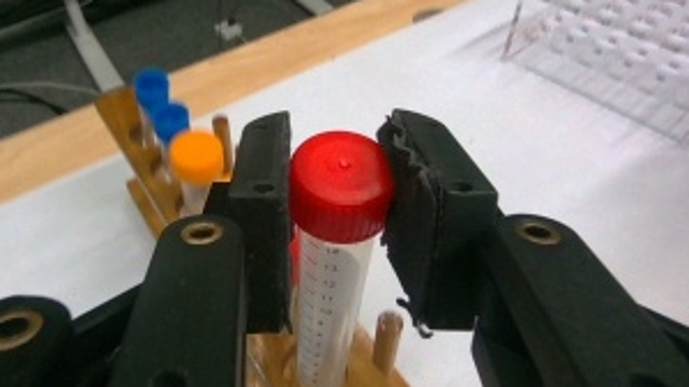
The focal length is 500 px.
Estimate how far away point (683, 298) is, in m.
0.277
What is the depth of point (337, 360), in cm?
14.3
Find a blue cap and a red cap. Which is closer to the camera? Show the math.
Blue cap: at (171, 118), depth ≈ 22.2 cm
Red cap: at (342, 187), depth ≈ 9.0 cm
Compare the depths: 9.0 < 22.2
Answer: red cap
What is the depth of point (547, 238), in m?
0.071
